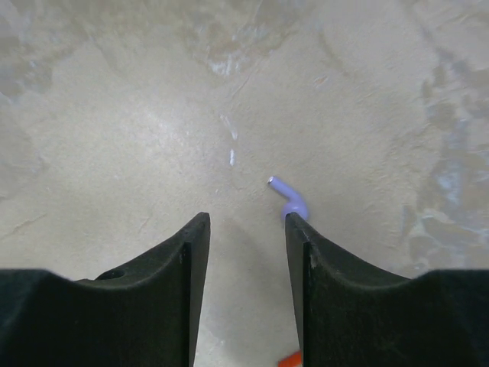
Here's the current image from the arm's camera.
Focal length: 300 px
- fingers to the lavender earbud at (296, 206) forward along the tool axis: 2.6cm
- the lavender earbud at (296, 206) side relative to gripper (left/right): right
